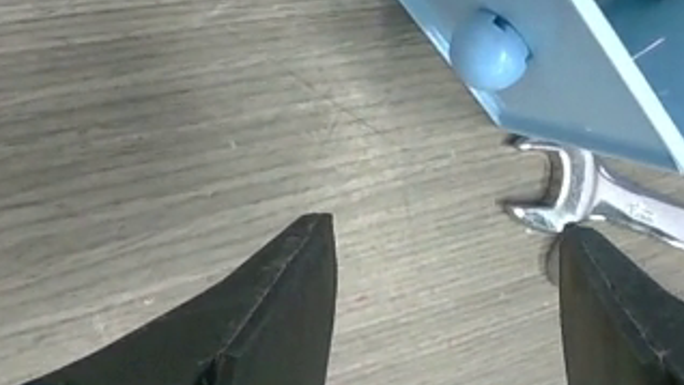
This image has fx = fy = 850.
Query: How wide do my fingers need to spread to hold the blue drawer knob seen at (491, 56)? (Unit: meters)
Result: The width across the blue drawer knob seen at (491, 56) works out to 0.017 m.
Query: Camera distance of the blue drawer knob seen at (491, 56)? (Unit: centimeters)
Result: The estimated depth of the blue drawer knob seen at (491, 56) from the camera is 19.3 cm.
